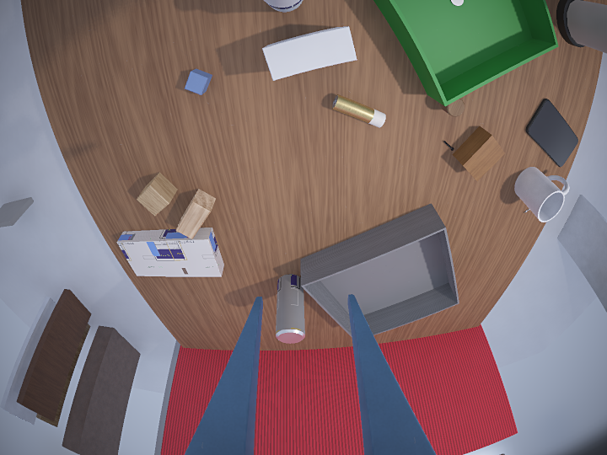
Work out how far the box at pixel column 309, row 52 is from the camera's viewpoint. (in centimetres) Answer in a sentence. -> Relative to the camera, the box at pixel column 309, row 52 sits at a depth of 23.8 centimeters.
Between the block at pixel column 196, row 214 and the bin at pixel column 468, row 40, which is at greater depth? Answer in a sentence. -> Of the block at pixel column 196, row 214 and the bin at pixel column 468, row 40, the one with the larger depth is the block.
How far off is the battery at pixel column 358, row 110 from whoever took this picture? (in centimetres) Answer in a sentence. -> The distance from the camera to the battery at pixel column 358, row 110 is 33.2 centimeters.
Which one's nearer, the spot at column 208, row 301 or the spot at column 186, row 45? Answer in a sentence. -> Of the two, the spot at column 208, row 301 and the spot at column 186, row 45, the one nearest the camera is the spot at column 186, row 45.
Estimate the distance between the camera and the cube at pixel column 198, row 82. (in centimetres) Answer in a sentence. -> From where the picture was taken, the cube at pixel column 198, row 82 is about 29.5 centimeters away.
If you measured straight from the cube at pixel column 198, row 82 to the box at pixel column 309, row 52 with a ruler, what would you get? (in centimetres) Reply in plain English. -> Straight-line distance, the cube at pixel column 198, row 82 to the box at pixel column 309, row 52: 14.6 centimeters.
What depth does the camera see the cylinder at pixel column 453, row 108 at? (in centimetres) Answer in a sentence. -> The estimated depth of the cylinder at pixel column 453, row 108 from the camera is 31.2 centimeters.
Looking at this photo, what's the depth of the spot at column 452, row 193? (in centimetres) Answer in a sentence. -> The distance from the camera to the spot at column 452, row 193 is 44.1 centimeters.
